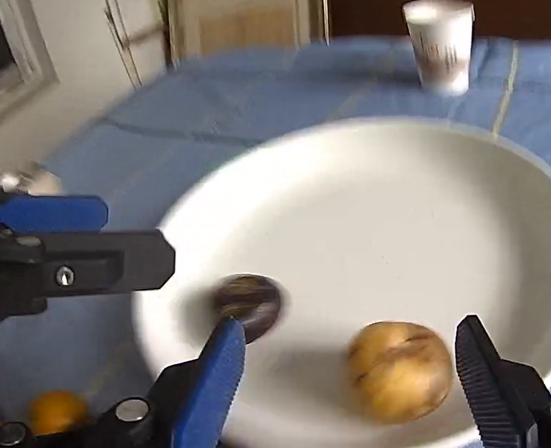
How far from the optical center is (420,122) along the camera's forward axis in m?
0.31

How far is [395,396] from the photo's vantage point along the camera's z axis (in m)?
0.15

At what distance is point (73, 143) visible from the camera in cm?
55.4

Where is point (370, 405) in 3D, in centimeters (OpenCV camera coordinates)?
(3.4, 7.0, 15.8)

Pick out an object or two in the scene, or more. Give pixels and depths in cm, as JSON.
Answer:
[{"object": "yellow-brown fruit", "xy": [400, 371], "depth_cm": 15.7}, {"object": "dark wrinkled fruit", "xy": [251, 302], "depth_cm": 22.4}, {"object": "paper cup", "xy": [439, 54], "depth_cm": 39.4}, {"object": "white plate", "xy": [421, 183], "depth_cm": 29.6}]

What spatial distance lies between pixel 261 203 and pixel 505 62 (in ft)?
1.11

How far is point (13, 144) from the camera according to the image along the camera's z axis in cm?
121.3

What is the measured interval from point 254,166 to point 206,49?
132.1 cm

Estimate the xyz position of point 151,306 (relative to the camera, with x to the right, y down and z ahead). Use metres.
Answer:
(-0.070, 0.045, 0.237)

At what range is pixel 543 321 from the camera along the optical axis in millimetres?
176

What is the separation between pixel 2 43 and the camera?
1.17m

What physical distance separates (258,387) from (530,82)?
40.6 centimetres

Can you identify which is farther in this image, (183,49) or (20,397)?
(183,49)

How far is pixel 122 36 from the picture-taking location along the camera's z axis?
4.760 feet

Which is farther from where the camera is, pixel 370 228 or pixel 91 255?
pixel 370 228

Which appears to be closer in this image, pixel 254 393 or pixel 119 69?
pixel 254 393

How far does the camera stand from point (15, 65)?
4.029ft

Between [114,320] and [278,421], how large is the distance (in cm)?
15.4
